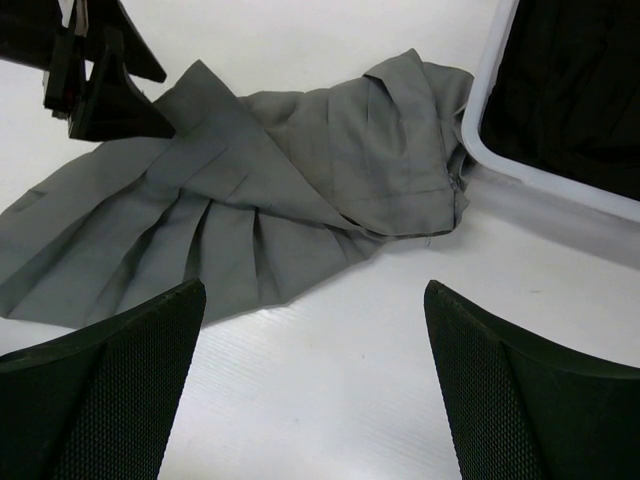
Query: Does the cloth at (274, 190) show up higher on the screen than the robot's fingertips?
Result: Yes.
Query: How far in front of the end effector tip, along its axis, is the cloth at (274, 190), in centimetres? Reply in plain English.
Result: The cloth at (274, 190) is 19.8 cm ahead.
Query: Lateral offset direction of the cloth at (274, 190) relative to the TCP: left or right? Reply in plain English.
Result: Left!
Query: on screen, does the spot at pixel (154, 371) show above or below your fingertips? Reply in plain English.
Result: The spot at pixel (154, 371) appears below the fingertips in the image.
